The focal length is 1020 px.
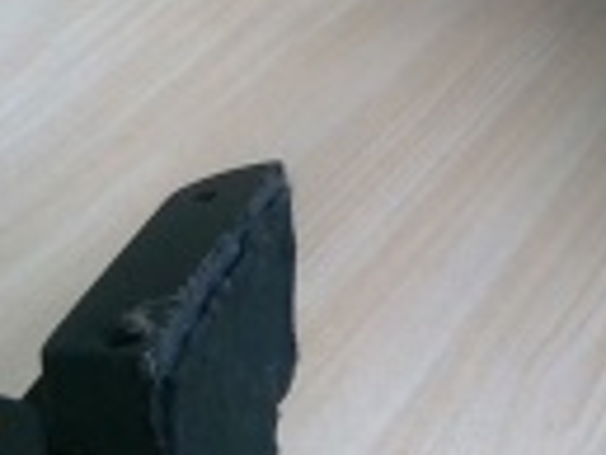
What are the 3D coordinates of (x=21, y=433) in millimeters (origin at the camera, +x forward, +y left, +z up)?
(67, 17, -13)

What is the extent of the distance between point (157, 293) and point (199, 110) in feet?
0.602

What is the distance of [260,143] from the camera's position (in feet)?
0.840

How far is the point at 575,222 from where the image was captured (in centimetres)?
29.0

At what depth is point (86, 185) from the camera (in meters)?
0.233

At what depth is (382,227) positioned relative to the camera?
0.855ft

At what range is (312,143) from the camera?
0.861ft

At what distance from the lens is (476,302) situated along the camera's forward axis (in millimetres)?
262

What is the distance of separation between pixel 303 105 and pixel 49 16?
6.3 cm

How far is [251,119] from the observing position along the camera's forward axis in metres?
0.258

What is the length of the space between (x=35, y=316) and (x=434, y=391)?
0.092 m

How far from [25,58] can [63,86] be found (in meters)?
0.010

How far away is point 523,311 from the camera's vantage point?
26.7 centimetres

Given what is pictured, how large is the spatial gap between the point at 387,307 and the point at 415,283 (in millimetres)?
11

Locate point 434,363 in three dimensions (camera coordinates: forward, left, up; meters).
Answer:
(0.249, -0.033, -0.033)

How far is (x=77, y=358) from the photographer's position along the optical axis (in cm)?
6.8

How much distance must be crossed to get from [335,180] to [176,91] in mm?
44

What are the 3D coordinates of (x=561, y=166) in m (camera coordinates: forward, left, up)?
(0.297, -0.077, 0.018)
